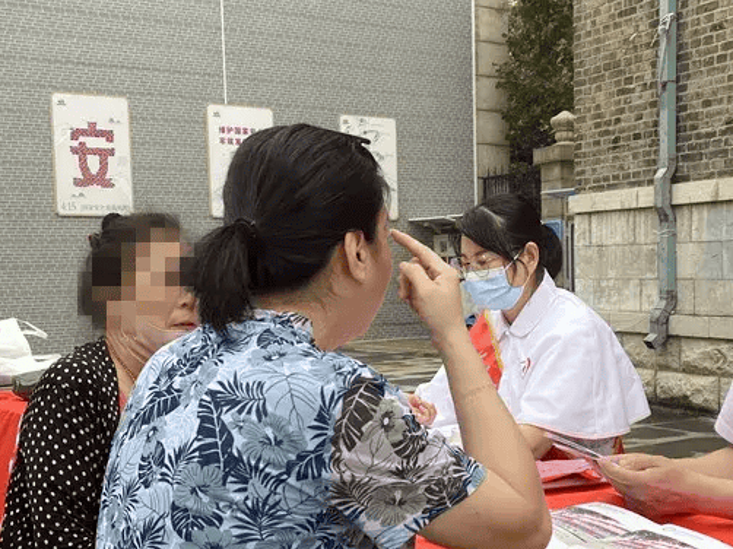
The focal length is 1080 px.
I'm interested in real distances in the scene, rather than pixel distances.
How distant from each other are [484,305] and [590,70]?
7.49 m

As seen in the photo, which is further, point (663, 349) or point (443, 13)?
point (443, 13)

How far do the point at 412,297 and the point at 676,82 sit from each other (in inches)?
325

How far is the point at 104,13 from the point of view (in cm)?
1641

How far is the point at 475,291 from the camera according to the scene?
3354 millimetres

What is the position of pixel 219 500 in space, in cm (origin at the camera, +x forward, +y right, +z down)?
(127, -17, 27)

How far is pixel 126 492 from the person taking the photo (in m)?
1.34

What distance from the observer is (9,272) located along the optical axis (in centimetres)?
1572

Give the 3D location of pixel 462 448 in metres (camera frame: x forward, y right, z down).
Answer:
(1.51, 0.14, 0.25)

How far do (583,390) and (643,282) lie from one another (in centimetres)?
691

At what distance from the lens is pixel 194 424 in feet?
4.24

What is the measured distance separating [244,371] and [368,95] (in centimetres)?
1737

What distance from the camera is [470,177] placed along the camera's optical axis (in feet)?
63.9

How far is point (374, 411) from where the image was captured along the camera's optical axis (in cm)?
129

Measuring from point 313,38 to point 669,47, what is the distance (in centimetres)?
945

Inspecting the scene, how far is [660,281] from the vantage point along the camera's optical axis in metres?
9.47

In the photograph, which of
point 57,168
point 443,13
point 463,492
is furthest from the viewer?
point 443,13

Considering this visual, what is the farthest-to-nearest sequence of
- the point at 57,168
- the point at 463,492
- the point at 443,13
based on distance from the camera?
1. the point at 443,13
2. the point at 57,168
3. the point at 463,492

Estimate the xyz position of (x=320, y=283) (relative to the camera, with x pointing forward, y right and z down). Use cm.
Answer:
(146, -6, 1)

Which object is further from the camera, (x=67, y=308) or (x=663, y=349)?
(x=67, y=308)

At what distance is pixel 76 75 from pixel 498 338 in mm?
13795

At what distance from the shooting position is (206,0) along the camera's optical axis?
17.1 metres

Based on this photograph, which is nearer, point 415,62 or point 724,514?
point 724,514
